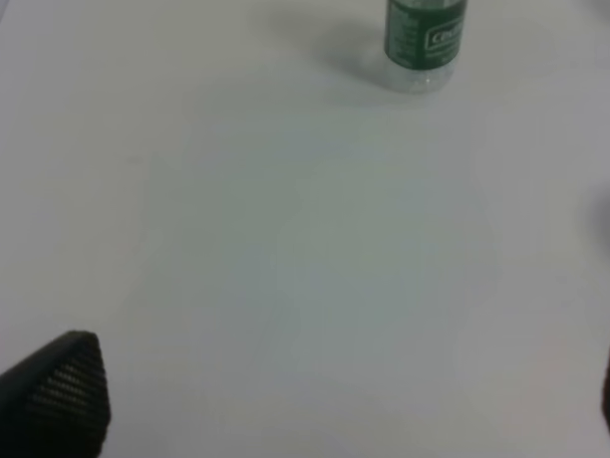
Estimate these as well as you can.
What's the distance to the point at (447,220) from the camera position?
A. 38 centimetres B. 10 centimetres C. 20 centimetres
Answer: A
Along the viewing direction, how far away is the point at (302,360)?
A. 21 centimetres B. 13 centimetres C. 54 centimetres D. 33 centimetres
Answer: D
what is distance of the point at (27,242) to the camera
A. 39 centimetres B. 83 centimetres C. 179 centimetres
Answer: A
